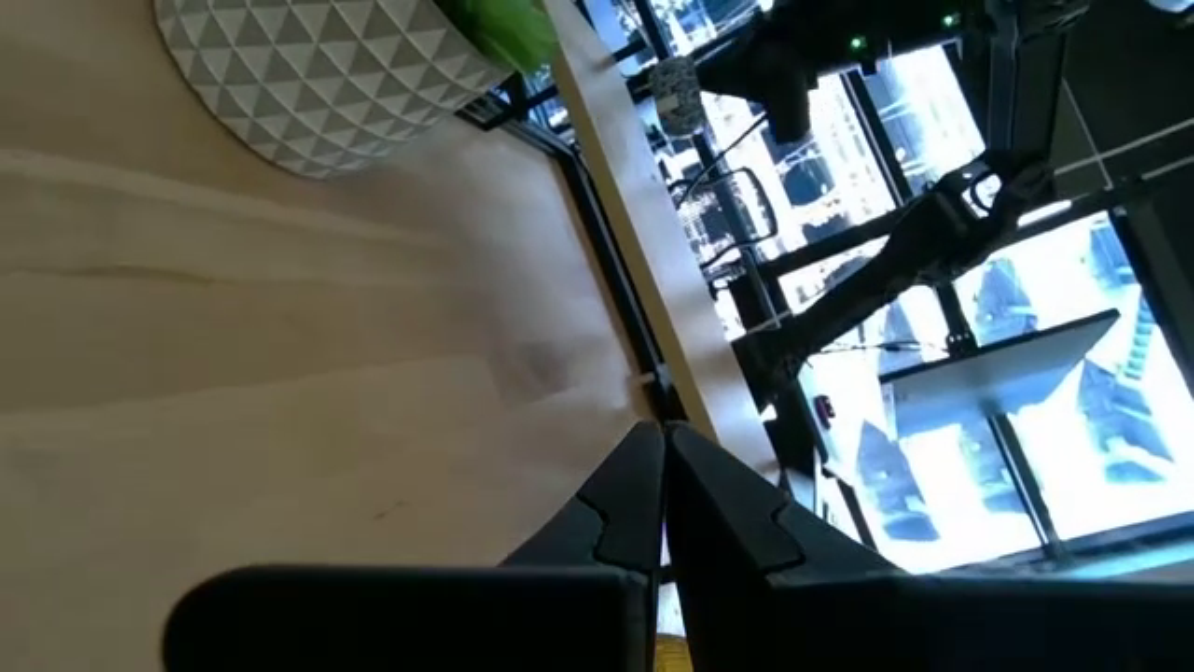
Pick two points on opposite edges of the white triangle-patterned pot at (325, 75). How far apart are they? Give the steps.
Physical span ≈ 13.5 cm
Opposite edges: (194, 89), (485, 89)
Apparent span = 485 − 194 = 291 px
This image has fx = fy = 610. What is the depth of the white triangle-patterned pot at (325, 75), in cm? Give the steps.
Depth = focal length × physical span / apparent span = 610 × 13.5 / 291 = 28.3 cm
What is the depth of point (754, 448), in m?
0.43
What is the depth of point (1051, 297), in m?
2.75
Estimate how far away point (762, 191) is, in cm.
312.4
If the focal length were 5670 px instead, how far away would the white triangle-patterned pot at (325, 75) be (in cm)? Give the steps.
Depth = focal length × physical span / apparent span = 5670 × 13.5 / 291 = 263.0 cm
